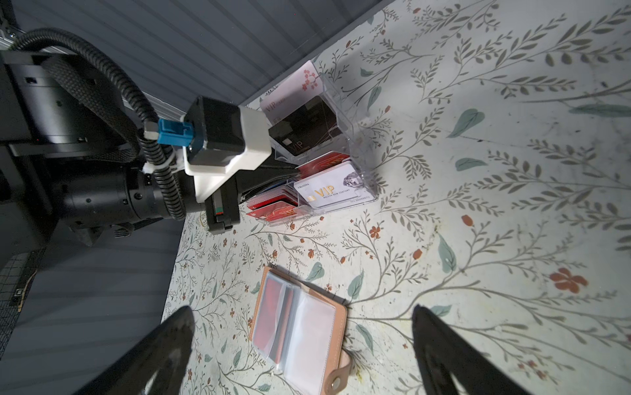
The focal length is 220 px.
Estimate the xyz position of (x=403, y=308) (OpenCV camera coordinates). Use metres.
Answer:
(0.094, 0.102, 0.208)

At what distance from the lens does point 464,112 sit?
0.698ft

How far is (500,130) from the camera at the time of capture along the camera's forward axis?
0.19m

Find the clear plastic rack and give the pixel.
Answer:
(343, 143)

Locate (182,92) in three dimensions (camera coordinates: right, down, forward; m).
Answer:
(-0.352, -0.272, 0.644)

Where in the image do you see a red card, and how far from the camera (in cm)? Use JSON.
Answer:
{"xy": [322, 160], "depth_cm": 25.3}

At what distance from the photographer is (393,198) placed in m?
0.24

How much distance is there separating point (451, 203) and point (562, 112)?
0.10 m

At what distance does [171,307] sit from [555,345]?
717 mm

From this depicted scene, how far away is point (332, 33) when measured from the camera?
0.42 m

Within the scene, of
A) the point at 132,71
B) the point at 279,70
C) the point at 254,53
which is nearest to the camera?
the point at 254,53

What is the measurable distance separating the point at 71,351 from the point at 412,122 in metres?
0.86

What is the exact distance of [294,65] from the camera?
484mm

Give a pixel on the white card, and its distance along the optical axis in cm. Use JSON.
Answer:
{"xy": [334, 191], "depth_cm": 26.7}

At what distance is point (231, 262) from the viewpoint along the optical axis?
44.3 centimetres

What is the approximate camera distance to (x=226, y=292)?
42.8cm

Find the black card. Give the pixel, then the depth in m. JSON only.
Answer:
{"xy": [304, 126], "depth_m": 0.258}

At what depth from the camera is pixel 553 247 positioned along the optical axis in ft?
0.50

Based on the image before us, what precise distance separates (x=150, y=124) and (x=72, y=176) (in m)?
0.11

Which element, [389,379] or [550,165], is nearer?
[550,165]

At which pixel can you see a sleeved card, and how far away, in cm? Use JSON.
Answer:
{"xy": [273, 308], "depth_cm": 30.4}

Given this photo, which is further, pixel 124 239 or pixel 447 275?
pixel 124 239
